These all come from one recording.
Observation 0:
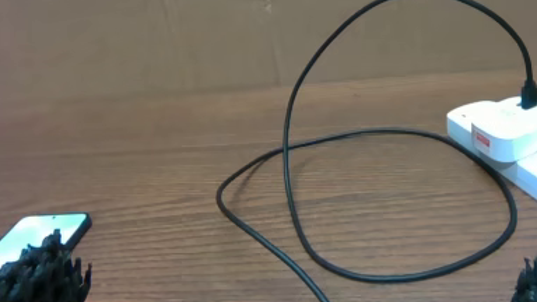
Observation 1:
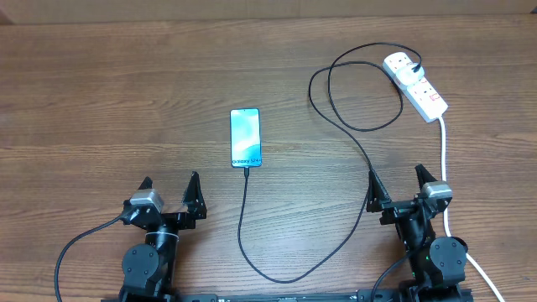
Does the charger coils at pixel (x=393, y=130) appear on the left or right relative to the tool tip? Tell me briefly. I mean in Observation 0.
Right for the charger coils at pixel (x=393, y=130).

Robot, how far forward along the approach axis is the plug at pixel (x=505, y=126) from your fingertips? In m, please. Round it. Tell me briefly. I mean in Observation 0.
0.26 m ahead.

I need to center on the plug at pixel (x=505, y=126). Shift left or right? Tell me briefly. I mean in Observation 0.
It's right for the plug at pixel (x=505, y=126).

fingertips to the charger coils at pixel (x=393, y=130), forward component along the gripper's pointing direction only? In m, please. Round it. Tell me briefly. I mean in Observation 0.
Close to 0.37 m.

